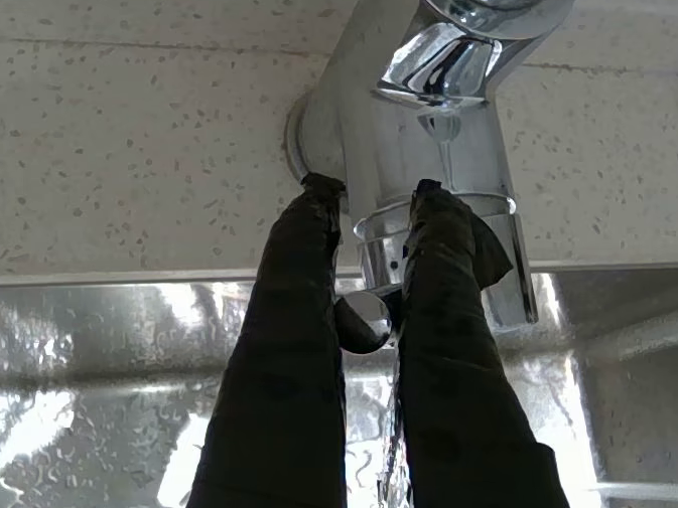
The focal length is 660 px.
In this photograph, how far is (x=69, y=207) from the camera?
219 millimetres

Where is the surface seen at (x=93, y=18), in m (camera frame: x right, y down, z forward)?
(-0.088, -0.084, 0.229)

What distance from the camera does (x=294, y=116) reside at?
0.781 feet

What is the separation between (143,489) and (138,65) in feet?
0.880

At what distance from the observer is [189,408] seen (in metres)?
0.406

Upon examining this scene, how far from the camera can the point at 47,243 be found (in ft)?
0.705

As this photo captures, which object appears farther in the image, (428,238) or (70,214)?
(70,214)

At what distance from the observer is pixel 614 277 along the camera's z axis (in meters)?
0.282

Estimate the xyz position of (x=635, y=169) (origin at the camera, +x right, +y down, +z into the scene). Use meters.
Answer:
(0.119, -0.034, 0.275)

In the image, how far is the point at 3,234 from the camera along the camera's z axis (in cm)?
21.1

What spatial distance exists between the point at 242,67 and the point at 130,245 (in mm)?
78

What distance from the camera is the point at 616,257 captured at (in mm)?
266

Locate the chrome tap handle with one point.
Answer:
[370, 316]

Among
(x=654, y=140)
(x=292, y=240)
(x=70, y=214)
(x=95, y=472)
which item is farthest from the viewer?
(x=95, y=472)

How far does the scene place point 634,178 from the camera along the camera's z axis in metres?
0.274

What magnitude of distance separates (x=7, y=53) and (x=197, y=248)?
0.096 m

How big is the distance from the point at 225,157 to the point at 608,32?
6.47 inches

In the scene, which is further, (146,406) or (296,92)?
(146,406)
